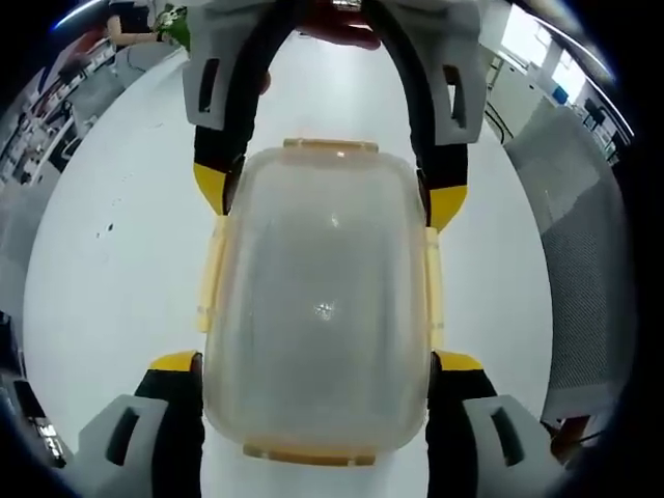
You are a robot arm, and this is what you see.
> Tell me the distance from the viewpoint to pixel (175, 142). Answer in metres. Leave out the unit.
0.232
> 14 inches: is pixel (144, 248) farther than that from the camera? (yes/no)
No
